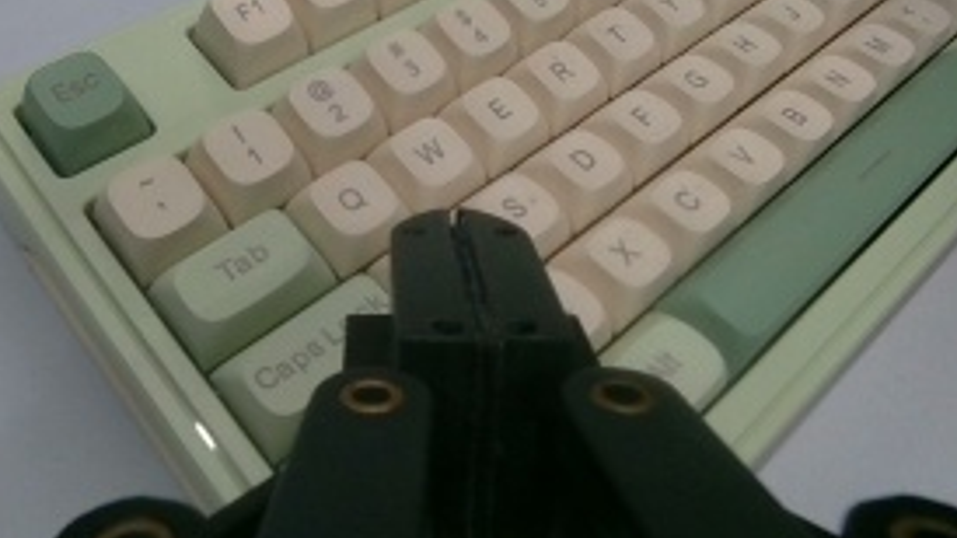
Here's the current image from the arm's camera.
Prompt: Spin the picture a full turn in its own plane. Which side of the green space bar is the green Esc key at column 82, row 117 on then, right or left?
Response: Left.

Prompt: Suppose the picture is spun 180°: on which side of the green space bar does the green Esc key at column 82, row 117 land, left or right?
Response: Right.

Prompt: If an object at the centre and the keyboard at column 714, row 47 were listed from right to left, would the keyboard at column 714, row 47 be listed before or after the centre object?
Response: Before.

